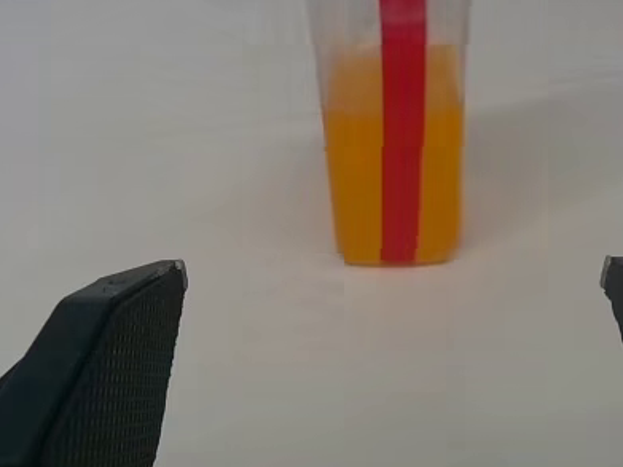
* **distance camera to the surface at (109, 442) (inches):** 2.8
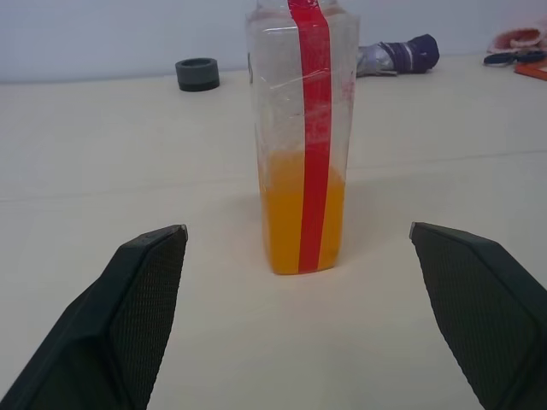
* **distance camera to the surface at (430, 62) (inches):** 20.7
